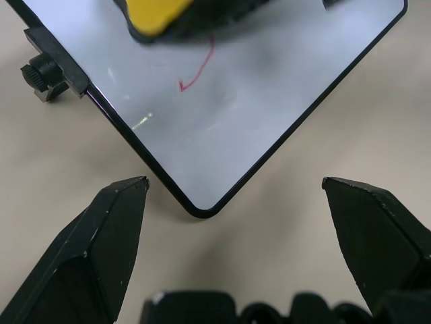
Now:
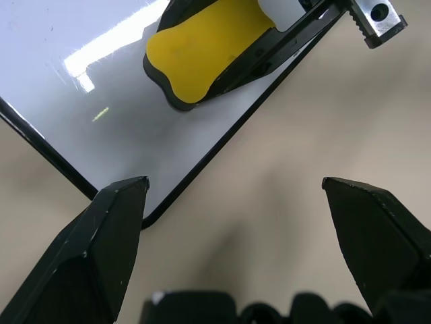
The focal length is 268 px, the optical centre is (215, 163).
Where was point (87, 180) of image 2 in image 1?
[161, 168]
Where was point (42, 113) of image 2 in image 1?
[130, 109]
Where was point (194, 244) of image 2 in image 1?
[246, 234]
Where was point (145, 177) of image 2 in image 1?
on the gripper
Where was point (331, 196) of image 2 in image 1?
on the gripper
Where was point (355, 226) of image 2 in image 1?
on the gripper
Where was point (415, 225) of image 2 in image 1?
on the gripper
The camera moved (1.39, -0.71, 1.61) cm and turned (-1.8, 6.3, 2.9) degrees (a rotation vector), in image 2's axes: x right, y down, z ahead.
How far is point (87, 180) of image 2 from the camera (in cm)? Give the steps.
Match in image 1: (161, 168)
Lens distortion: small
Corrected for the turn = (161, 168) rotated by (1.8, -6.3, -2.9) degrees = (130, 163)
Disparity in x = 130 - 87 = 43 px
Pixels from centre = 130 - 215 = -85 px
Depth = (focal length * move right - pixels from centre * move ahead) / disparity = (268 * 1.39 - (-85) * 1.61) / 43 = (372.52 - (-136.85)) / 43 = 509.37 / 43 = 11.8 cm
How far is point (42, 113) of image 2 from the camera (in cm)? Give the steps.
Match in image 1: (130, 109)
Lens distortion: small
Corrected for the turn = (130, 109) rotated by (1.8, -6.3, -2.9) degrees = (93, 103)
Disparity in x = 93 - 42 = 51 px
Pixels from centre = 93 - 215 = -122 px
Depth = (focal length * move right - pixels from centre * move ahead) / disparity = (268 * 1.39 - (-122) * 1.61) / 51 = (372.52 - (-196.42)) / 51 = 568.94 / 51 = 11.2 cm
